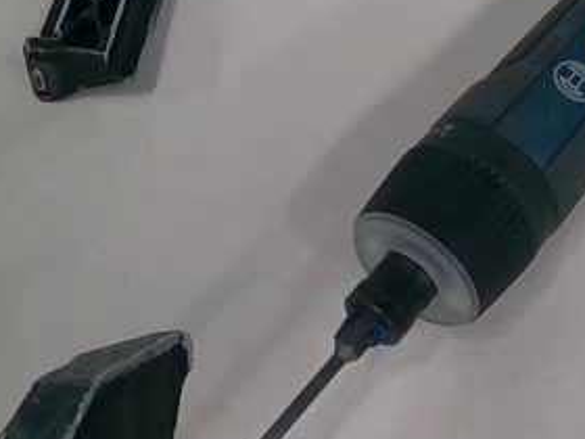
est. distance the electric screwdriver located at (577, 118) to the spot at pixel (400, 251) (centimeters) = 5.3
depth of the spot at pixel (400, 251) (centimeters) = 18.0
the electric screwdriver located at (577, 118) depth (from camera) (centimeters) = 18.7
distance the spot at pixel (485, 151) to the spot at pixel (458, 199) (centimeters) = 1.3
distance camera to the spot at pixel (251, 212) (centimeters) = 20.6
